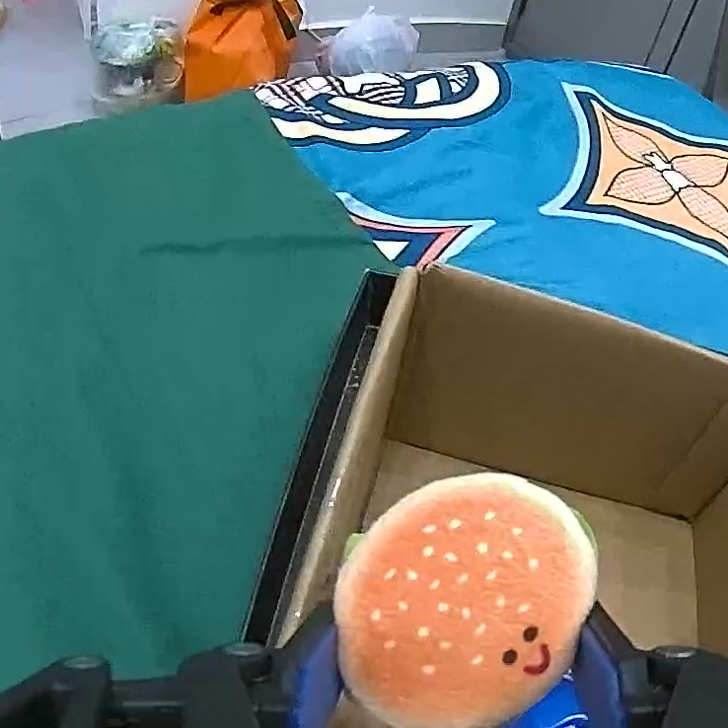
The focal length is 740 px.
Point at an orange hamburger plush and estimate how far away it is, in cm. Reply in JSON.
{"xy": [462, 602], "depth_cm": 12.8}
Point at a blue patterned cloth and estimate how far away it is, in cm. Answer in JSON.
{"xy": [605, 187], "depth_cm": 47.8}
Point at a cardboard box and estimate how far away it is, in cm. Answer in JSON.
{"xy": [692, 464], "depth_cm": 28.5}
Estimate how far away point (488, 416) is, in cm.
28.7
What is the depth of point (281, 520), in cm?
26.3
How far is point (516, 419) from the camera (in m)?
0.284
